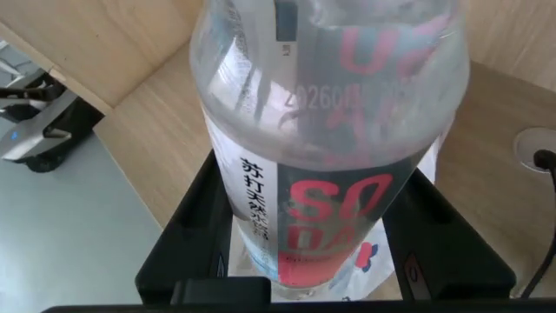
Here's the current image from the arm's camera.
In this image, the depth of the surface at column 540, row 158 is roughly 12.7 inches.
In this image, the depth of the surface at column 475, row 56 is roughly 15.2 inches.
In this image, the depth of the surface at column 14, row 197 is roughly 61.5 inches.
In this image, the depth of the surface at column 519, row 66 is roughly 13.9 inches.
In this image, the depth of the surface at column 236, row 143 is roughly 2.4 inches.
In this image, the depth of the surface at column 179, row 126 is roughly 19.2 inches.
